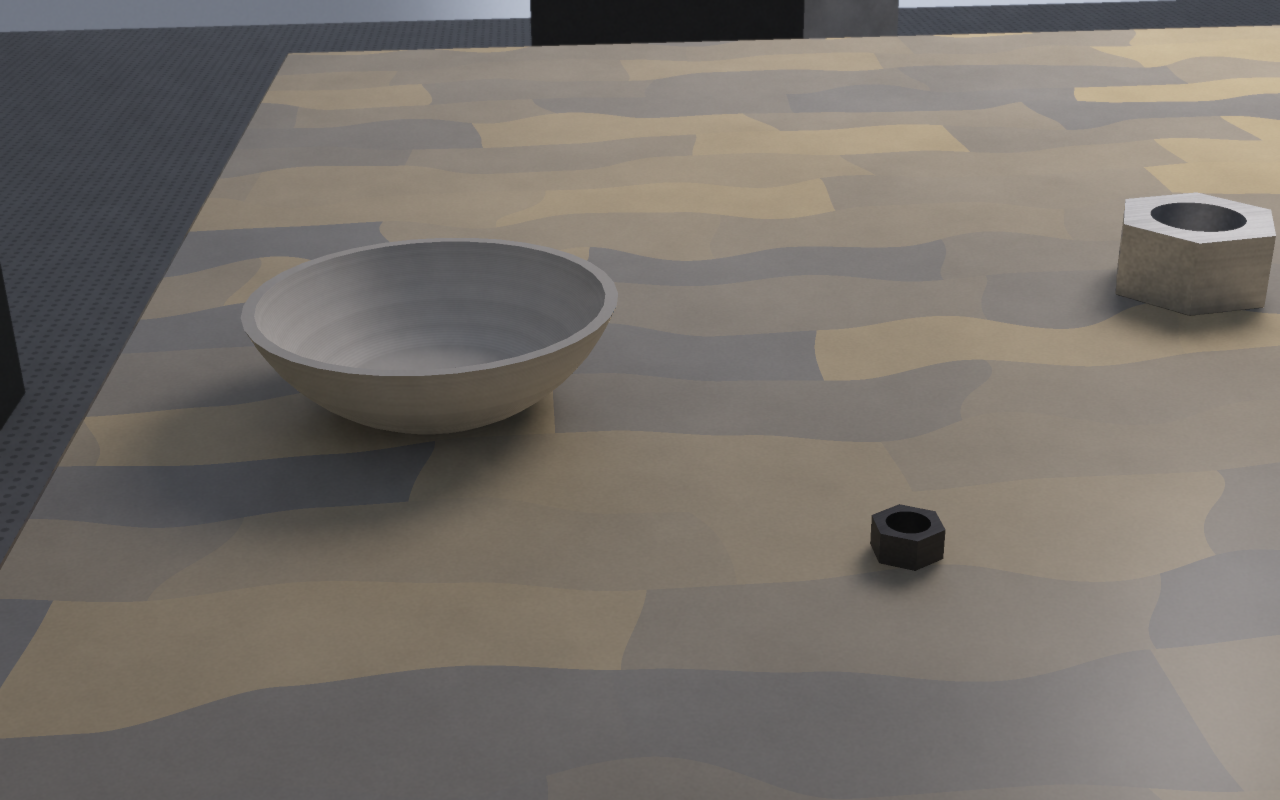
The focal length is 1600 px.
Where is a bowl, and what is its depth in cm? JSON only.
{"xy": [431, 328], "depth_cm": 40.6}
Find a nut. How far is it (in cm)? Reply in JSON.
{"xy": [1195, 257], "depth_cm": 41.8}
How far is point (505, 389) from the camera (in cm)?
34.5
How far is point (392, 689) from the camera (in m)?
0.28
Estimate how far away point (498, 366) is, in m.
0.34
